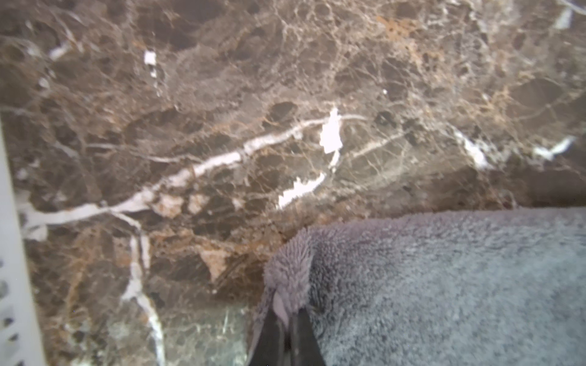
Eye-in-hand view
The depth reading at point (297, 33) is 4 inches.
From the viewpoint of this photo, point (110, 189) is 4 inches away.
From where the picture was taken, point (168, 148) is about 4 inches away.
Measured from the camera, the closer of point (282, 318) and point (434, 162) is point (282, 318).
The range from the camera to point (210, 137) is 4 inches.
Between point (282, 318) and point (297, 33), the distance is 5 inches.
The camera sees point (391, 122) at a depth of 4 inches.
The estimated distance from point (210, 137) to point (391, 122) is 4 inches.
